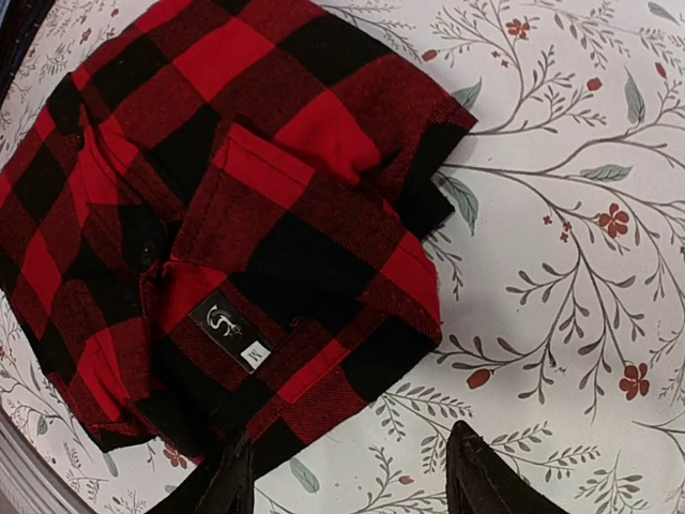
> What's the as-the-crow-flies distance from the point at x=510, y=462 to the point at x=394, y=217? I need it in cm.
~12 centimeters
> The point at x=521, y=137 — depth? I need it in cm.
~15 centimeters
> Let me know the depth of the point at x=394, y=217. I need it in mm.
~130 millimeters
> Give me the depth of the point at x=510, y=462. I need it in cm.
~14 centimeters
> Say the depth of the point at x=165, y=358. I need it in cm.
~14 centimeters
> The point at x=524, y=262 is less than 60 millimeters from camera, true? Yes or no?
No
